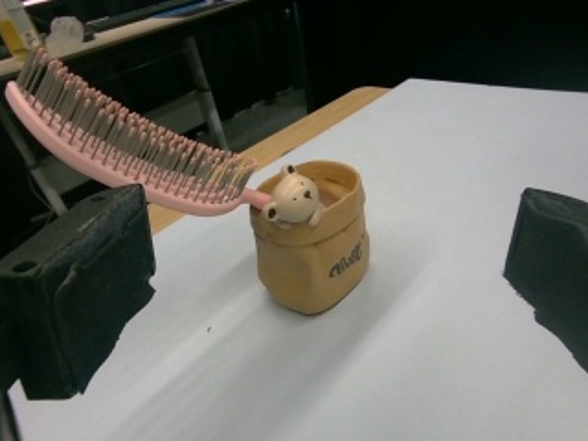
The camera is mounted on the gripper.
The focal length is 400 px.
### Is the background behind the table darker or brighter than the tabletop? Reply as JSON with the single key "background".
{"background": "darker"}

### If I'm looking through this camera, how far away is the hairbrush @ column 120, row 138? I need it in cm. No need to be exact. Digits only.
18

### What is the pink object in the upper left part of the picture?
It is a hairbrush with many bristles.

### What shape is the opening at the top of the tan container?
Roughly round

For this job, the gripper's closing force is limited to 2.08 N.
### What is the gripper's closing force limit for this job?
2.08 N

